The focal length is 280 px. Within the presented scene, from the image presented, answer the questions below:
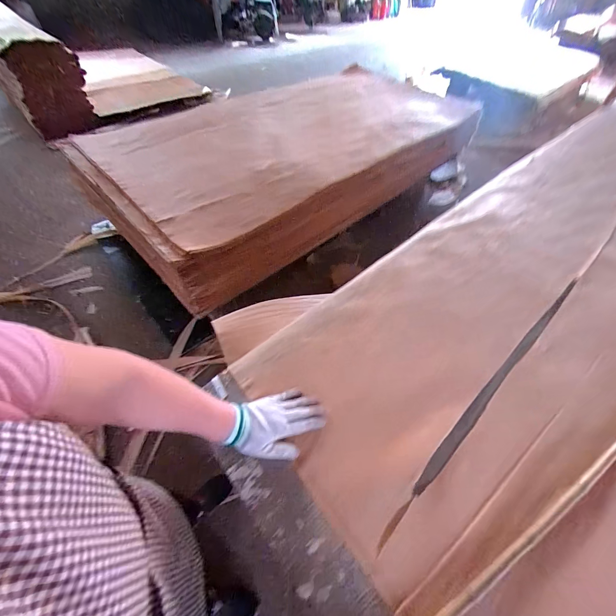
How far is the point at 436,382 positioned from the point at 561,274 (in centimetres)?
54.6

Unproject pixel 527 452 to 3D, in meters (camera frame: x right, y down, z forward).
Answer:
(0.406, 0.266, 0.525)

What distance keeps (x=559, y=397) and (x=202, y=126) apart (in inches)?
65.92

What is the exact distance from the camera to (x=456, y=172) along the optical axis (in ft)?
7.676

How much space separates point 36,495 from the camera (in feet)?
0.644

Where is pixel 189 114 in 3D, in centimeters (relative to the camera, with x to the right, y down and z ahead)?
(-56.3, -91.6, 134.5)

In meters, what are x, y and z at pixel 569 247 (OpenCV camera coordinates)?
(0.795, -0.183, 0.864)

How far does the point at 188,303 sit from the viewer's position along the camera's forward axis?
118.4 cm

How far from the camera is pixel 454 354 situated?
0.629 m

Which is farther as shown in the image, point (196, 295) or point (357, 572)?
point (196, 295)

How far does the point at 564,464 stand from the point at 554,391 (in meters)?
0.136

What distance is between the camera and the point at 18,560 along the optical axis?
174mm

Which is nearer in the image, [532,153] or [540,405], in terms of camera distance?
[540,405]

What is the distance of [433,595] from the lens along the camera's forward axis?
0.406 m

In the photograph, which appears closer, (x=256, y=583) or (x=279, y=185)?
(x=256, y=583)

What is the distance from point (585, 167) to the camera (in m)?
1.139

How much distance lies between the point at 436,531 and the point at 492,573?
8.5 centimetres

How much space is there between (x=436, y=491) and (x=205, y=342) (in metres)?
1.158

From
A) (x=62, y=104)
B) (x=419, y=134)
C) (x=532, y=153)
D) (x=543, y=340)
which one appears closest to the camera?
(x=543, y=340)

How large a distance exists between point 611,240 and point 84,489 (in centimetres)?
135.2

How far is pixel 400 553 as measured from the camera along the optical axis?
0.425 m

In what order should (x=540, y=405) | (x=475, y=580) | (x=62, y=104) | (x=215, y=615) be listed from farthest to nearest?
(x=62, y=104), (x=215, y=615), (x=540, y=405), (x=475, y=580)

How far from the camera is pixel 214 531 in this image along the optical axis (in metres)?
0.989
